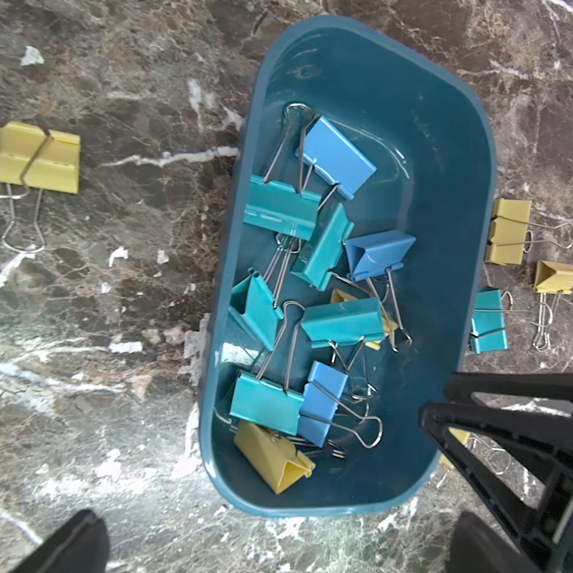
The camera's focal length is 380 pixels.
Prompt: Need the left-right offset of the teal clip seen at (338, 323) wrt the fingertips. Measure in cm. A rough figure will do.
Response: Just about 4 cm right.

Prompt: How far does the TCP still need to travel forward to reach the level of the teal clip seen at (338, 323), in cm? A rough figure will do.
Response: About 16 cm.

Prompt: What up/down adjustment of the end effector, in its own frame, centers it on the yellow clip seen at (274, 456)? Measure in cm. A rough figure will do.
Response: It's 8 cm down.

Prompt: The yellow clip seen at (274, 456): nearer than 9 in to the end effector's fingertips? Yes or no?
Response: yes

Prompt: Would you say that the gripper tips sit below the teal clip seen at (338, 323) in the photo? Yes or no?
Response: Yes.

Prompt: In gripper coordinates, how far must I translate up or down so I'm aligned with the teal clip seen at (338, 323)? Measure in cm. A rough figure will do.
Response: Move 3 cm down.

